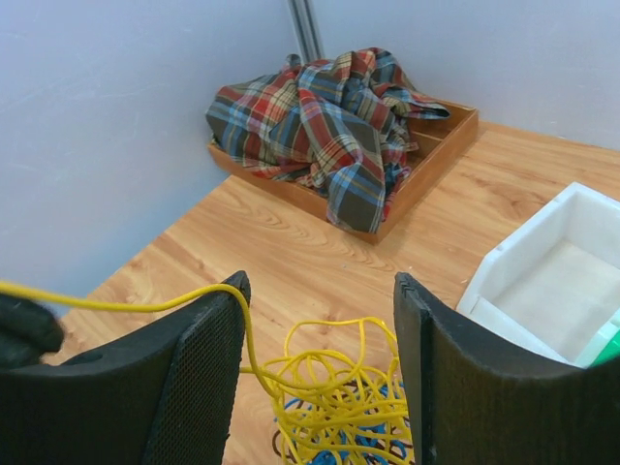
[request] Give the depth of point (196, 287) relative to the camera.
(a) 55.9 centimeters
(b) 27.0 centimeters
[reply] (a) 55.9 centimeters
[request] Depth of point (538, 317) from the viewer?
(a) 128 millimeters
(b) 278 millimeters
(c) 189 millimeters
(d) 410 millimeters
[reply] (d) 410 millimeters
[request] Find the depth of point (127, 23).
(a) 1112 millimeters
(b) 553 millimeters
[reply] (b) 553 millimeters
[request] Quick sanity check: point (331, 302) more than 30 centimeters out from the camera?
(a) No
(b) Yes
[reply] (b) Yes
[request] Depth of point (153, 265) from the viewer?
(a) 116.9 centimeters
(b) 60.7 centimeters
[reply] (b) 60.7 centimeters
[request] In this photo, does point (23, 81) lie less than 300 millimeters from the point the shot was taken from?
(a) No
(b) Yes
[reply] (a) No
